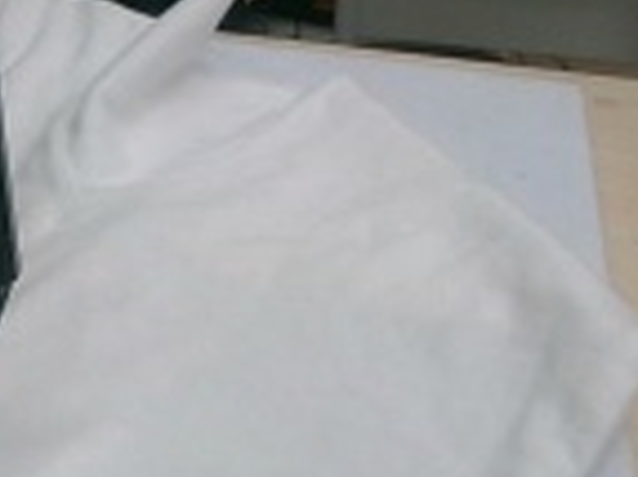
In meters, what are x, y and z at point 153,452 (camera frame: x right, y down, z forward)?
(-0.033, 0.043, 0.199)

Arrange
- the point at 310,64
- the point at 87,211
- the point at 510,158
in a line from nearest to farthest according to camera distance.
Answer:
the point at 87,211 → the point at 510,158 → the point at 310,64

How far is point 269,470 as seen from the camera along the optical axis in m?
0.197

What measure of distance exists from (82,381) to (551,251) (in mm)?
119

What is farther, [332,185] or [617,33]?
[617,33]

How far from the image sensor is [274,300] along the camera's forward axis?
25.3cm

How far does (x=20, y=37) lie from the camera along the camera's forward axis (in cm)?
41.8

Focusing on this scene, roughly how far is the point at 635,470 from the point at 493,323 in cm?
4.9

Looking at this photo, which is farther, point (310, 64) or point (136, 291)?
point (310, 64)

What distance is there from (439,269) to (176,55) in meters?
0.159

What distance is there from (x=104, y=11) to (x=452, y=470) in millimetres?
323

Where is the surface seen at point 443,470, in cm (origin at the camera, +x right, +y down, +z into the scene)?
(2.4, 4.5, 19.9)

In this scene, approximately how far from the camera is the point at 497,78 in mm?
432

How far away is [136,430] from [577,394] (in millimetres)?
93

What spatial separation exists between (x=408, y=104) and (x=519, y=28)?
5.178 feet

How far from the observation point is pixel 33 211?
0.285 meters

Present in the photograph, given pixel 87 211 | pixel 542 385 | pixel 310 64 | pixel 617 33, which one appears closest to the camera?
pixel 542 385

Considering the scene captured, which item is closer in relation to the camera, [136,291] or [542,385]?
[542,385]

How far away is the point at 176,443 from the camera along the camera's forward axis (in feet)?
0.663

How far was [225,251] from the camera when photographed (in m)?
0.274

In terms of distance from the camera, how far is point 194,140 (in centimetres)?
34.5

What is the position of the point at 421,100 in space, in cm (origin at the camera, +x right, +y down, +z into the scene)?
(4.2, -5.7, 39.9)

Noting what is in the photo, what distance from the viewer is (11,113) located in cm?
34.7
